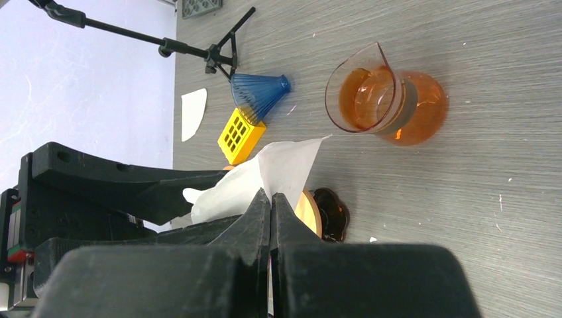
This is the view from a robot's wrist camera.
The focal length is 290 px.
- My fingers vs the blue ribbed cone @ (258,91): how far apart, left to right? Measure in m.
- Left by 0.027 m
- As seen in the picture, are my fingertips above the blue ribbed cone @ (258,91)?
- No
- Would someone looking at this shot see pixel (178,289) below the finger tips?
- Yes
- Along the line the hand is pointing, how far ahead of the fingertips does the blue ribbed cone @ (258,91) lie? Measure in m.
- 0.311 m
